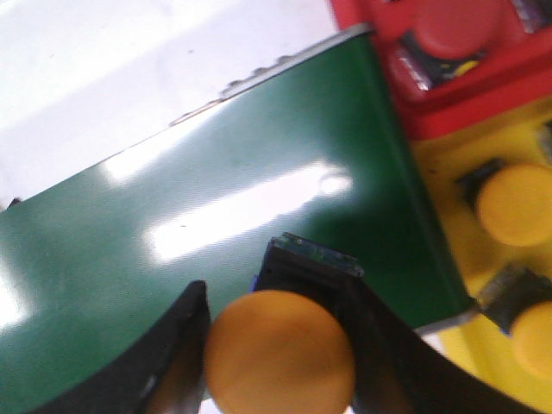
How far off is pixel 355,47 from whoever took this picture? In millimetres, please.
The camera is 207 millimeters from pixel 355,47.
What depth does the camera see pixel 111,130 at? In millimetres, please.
Somewhere near 316 millimeters.
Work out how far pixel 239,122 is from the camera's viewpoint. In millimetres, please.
About 221 millimeters from the camera.
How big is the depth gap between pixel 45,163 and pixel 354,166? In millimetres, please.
118 millimeters more distance.
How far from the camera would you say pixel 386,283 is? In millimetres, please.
214 millimeters from the camera.
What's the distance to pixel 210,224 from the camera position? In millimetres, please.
Its depth is about 230 millimeters.
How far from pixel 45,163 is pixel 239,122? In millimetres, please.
About 192 millimeters, straight-line.
